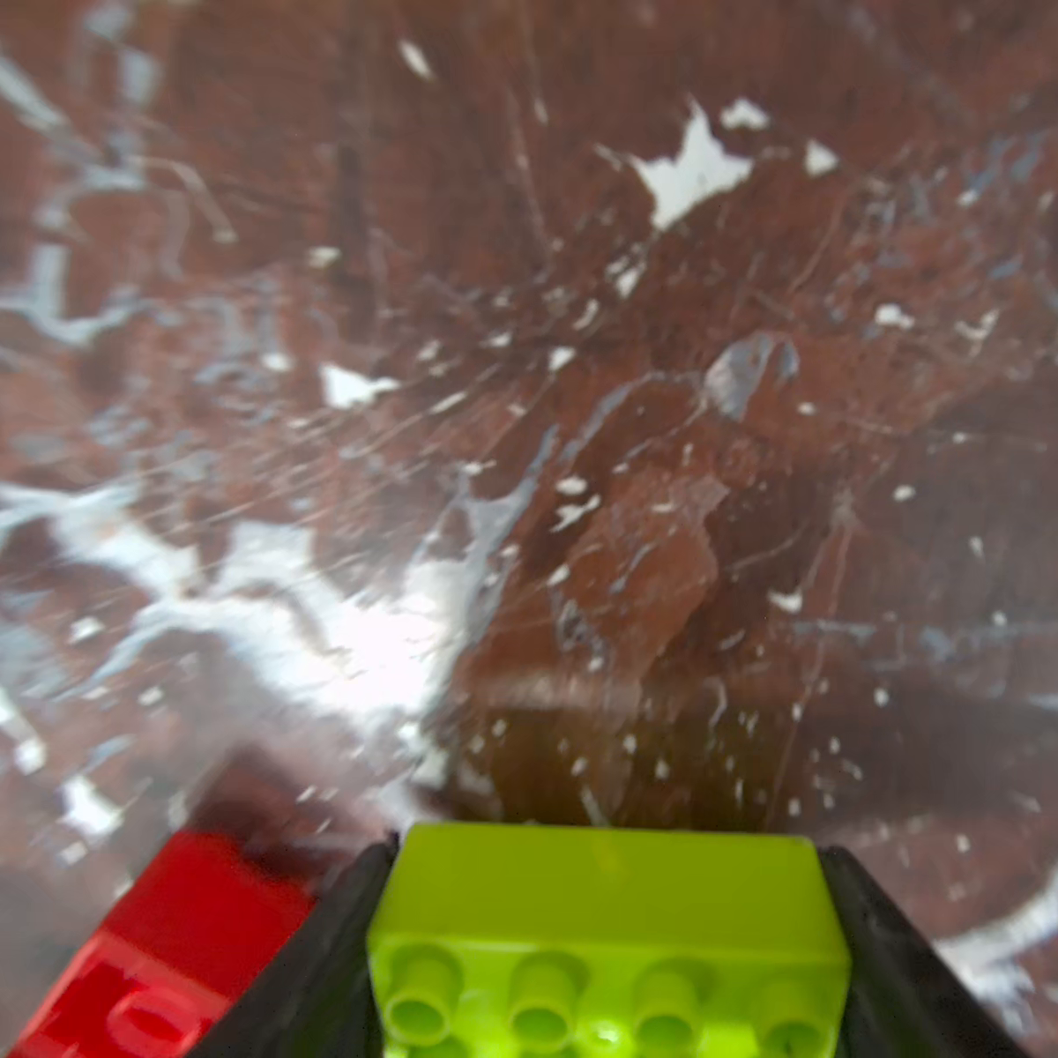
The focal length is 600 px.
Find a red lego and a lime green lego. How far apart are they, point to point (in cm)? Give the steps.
Red lego: at (204, 920), depth ≈ 9.6 cm
Lime green lego: at (569, 942), depth ≈ 7.7 cm
Difference in the image plane ≈ 6.0 cm
Depth difference = 9.6 - 7.7 = 1.9 cm
Total distance = √(difference in the image plane² + depth difference²) = √(6.0² + 1.9²) = 6.3 cm
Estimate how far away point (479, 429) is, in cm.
8.2
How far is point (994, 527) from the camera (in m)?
0.083
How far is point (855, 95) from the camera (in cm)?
6.6
